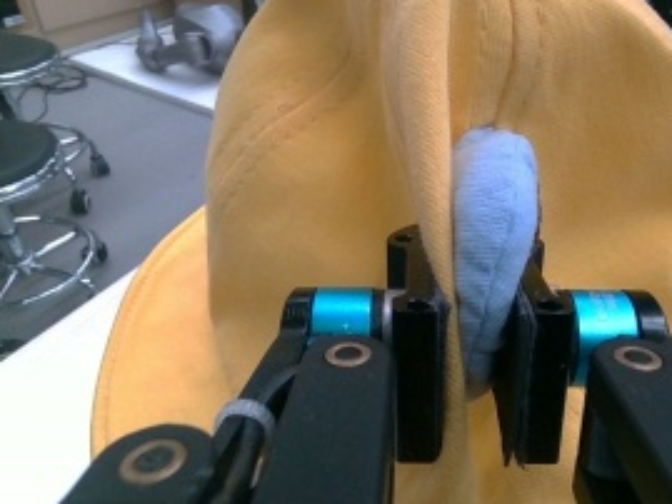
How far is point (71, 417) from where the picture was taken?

445 mm

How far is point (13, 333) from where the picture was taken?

1311 mm

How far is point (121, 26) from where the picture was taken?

2845 mm

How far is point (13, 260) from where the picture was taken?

1355 mm

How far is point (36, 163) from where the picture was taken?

1155 mm

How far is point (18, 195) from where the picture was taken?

1136 mm

